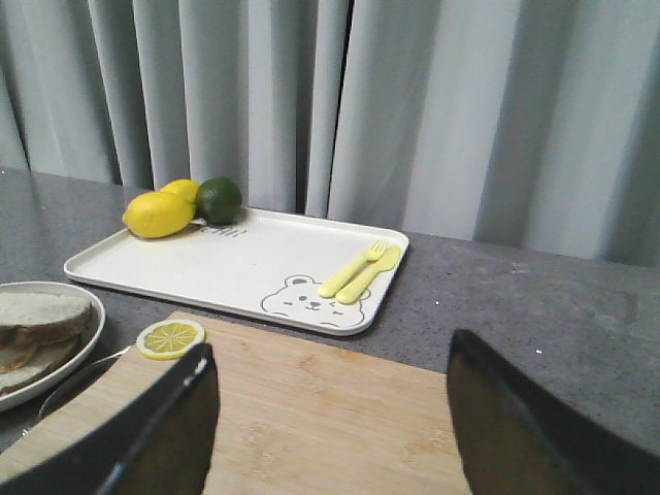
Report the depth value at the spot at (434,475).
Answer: 33.8cm
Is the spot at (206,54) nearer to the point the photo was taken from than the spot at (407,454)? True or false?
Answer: False
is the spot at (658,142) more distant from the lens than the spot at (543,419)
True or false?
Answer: True
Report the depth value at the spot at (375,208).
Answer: 80.9cm
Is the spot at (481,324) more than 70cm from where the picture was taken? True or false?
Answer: False
